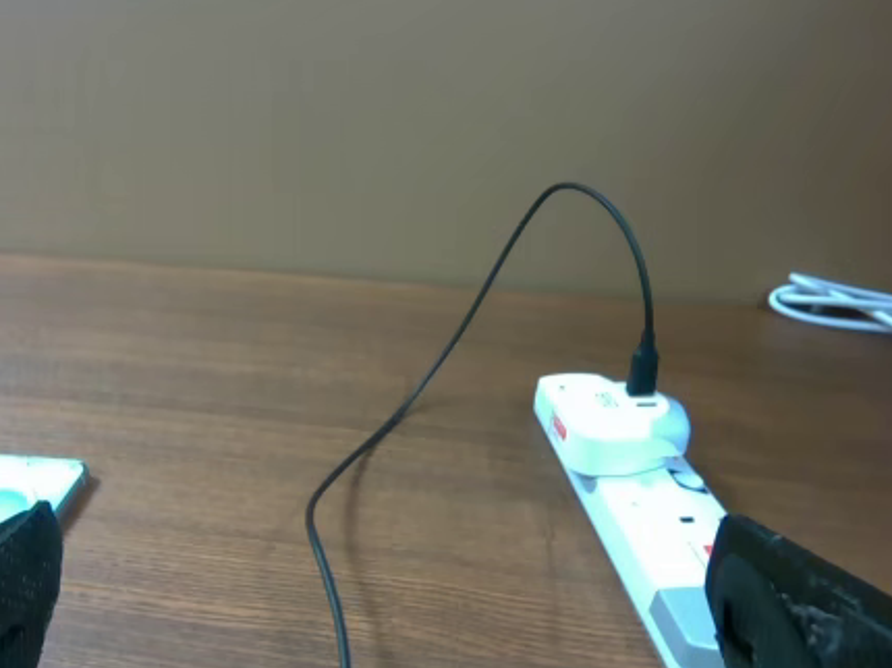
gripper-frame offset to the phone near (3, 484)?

left 8.1 inches, down 6.6 inches, forward 8.3 inches

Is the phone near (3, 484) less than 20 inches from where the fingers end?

yep

